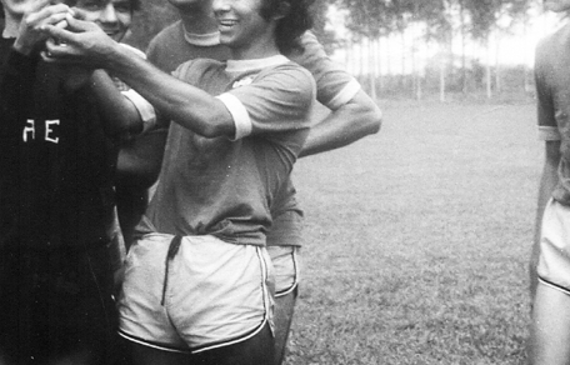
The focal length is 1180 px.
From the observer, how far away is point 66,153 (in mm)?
2846

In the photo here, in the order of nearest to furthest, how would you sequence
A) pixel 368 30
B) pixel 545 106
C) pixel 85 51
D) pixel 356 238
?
pixel 85 51, pixel 545 106, pixel 368 30, pixel 356 238

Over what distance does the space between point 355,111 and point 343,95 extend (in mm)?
58

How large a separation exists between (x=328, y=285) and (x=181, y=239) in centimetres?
490

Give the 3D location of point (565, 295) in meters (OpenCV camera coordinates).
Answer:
(0.74, 0.30, 3.03)

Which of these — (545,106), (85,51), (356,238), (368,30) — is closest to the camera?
(85,51)

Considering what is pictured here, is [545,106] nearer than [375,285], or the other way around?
[545,106]

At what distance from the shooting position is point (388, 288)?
299 inches

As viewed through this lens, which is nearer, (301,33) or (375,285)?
(301,33)

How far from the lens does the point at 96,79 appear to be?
2812mm

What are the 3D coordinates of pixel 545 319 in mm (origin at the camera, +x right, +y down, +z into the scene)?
(684, 358, 3031)

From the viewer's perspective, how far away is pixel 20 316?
2.87 meters

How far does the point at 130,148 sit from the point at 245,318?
0.54m

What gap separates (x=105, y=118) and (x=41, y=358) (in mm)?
612

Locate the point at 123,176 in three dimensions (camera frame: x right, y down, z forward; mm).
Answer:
(-409, -12, 3058)

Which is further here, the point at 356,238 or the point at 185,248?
the point at 356,238

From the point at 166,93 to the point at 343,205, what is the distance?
899 cm

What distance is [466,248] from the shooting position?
29.9 feet

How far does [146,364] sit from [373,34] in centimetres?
438

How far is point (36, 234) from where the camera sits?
2.85 metres

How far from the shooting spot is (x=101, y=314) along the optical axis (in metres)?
2.95

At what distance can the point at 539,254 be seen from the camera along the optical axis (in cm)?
320

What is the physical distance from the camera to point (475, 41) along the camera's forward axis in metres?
8.84
